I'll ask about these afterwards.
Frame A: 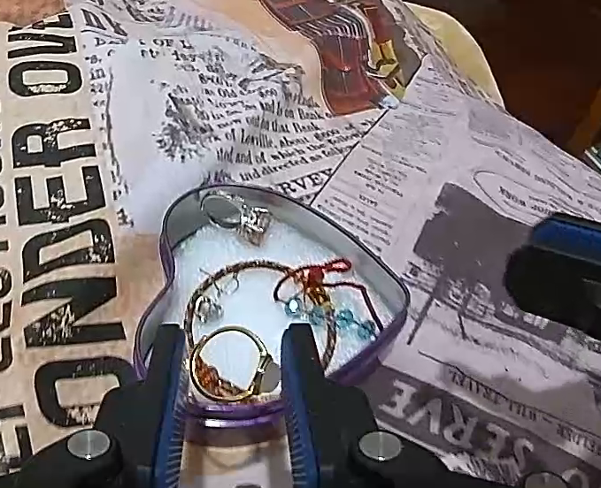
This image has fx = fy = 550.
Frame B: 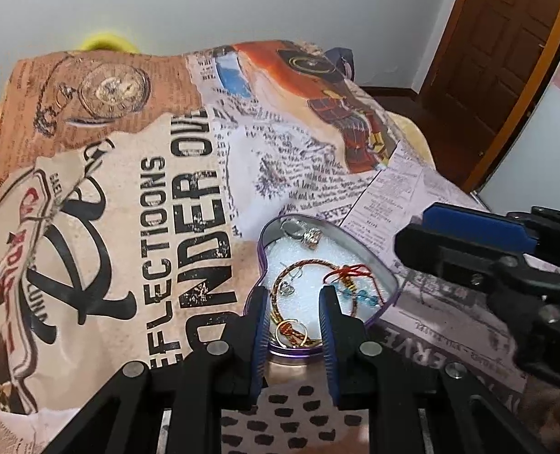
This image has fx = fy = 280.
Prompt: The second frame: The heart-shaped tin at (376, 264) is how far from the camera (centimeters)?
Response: approx. 18.4 cm

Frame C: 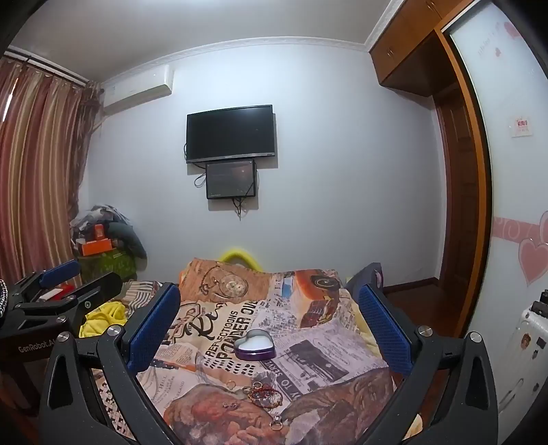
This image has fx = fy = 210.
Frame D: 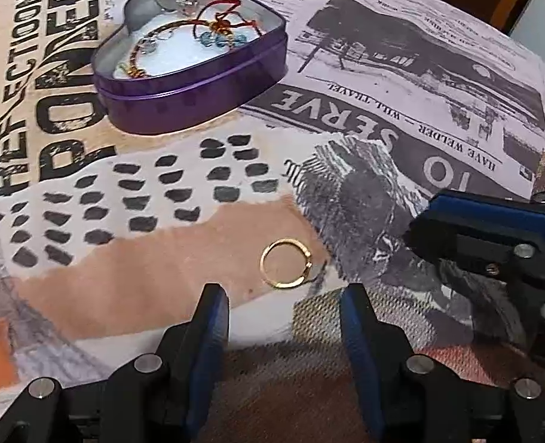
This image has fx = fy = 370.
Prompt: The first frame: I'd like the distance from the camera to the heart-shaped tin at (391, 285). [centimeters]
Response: approx. 20.6 cm

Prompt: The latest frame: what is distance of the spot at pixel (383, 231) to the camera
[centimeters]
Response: approx. 14.6 cm

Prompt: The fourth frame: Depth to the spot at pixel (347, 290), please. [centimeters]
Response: approx. 11.5 cm

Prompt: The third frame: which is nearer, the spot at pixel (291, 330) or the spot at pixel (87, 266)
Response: the spot at pixel (291, 330)

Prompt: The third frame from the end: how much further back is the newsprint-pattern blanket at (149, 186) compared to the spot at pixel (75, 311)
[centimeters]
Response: approx. 7.8 cm

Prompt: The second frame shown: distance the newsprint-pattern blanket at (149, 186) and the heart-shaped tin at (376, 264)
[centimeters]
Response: approx. 19.4 cm

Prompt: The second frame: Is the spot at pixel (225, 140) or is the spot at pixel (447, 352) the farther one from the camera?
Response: the spot at pixel (225, 140)

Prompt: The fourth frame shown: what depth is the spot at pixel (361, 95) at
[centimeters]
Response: approx. 18.1 cm

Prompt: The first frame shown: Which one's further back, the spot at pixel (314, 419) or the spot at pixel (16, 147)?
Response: the spot at pixel (16, 147)

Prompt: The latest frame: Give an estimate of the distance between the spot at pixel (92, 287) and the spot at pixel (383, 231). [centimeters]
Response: approx. 11.4 cm

